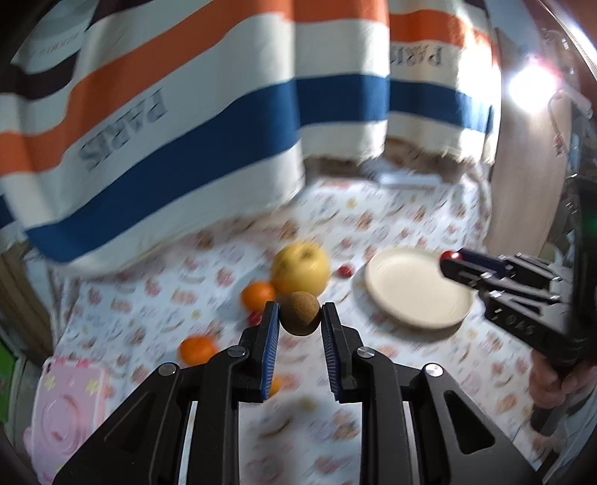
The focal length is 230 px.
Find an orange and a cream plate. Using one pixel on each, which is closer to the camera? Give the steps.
Orange: pixel (258, 293), depth ~ 30.2 cm
Cream plate: pixel (405, 282), depth ~ 35.7 cm
Depths: 30.2 < 35.7
Closer to the camera: orange
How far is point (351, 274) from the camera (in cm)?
38.1
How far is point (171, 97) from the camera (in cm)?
17.6
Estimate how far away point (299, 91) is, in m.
0.222
